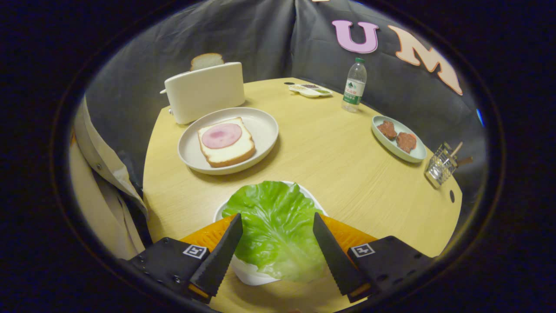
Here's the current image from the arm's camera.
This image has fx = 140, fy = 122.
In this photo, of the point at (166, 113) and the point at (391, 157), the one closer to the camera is the point at (391, 157).
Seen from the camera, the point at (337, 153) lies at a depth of 28 cm.
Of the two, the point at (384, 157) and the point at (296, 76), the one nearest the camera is the point at (384, 157).
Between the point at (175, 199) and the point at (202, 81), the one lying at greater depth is the point at (202, 81).
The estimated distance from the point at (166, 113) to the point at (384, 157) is 78 cm.
